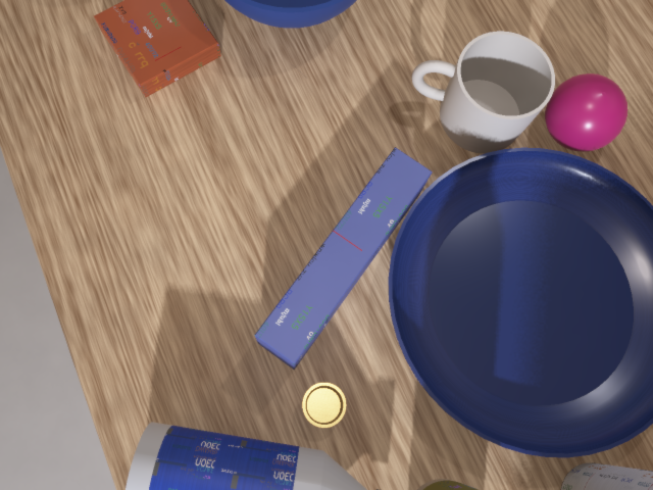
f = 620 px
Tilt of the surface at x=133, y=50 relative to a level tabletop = 0°
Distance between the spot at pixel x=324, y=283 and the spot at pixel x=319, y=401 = 10 centimeters
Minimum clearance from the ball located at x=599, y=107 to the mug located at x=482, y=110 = 1 centimeter
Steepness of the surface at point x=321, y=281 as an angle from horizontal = 0°
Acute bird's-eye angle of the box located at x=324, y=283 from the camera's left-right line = 55°
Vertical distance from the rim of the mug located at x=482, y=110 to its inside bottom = 7 centimeters
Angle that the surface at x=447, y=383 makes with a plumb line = 64°
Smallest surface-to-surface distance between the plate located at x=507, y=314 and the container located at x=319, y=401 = 6 centimeters
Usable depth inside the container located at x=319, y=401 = 1 centimeter
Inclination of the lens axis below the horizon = 74°
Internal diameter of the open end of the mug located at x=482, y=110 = 8 centimeters
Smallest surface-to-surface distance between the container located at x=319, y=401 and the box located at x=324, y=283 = 2 centimeters
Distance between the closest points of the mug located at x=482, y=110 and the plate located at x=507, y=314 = 1 centimeter
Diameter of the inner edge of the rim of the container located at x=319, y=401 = 3 centimeters
